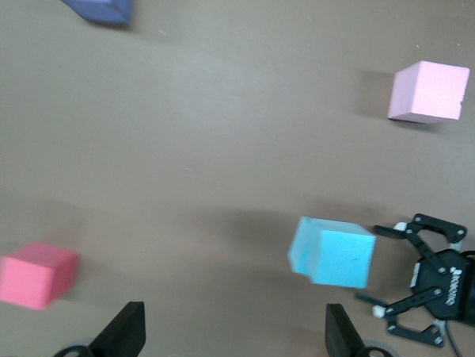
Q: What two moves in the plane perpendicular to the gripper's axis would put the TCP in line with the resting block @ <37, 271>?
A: 26.3 centimetres to the left, then 5.4 centimetres down
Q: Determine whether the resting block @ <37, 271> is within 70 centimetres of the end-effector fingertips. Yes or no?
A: yes
